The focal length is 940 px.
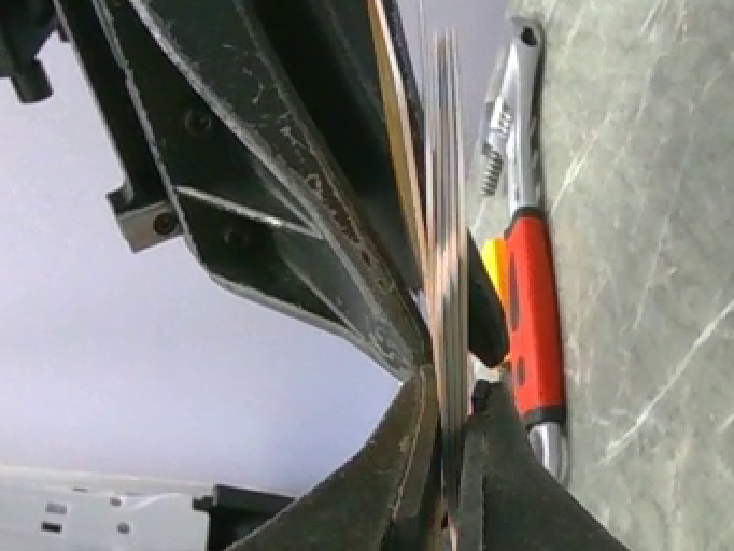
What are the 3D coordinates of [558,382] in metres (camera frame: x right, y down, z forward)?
(0.084, 0.046, 0.399)

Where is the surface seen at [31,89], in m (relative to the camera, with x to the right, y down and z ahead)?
(-0.098, -0.055, 0.294)

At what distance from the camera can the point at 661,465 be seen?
11.73 inches

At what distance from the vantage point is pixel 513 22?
48.1 cm

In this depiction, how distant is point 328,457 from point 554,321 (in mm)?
458

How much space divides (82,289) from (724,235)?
21.27 inches

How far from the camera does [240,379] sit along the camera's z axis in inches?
30.38

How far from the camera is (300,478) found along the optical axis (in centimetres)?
84.5

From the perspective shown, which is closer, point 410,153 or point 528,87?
point 410,153

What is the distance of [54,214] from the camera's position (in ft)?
2.210

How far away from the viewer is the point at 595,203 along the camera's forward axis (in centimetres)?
38.1

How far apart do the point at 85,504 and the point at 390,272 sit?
31.5cm

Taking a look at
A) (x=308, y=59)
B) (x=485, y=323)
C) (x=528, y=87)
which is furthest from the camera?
(x=528, y=87)

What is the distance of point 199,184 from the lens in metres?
0.218

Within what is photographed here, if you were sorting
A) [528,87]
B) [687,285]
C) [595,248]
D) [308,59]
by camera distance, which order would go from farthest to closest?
1. [528,87]
2. [595,248]
3. [687,285]
4. [308,59]

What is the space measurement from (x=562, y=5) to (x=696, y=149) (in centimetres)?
17.7

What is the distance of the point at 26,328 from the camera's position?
28.74 inches

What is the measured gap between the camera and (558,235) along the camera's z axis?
42.6cm

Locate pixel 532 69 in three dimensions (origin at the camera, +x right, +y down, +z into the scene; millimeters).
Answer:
(85, -105, 471)

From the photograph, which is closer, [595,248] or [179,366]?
[595,248]

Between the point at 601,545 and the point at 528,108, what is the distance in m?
0.411

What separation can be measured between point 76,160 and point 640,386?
0.453 metres

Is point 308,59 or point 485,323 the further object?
point 308,59
